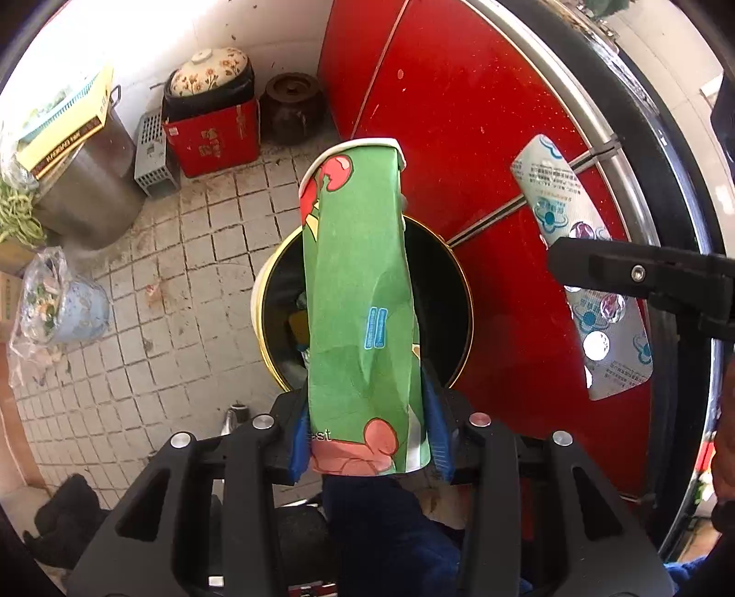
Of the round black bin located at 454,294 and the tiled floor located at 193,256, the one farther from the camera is the tiled floor.
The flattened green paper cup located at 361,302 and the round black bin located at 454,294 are 11 in apart.
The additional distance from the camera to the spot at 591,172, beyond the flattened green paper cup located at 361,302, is 3 in.
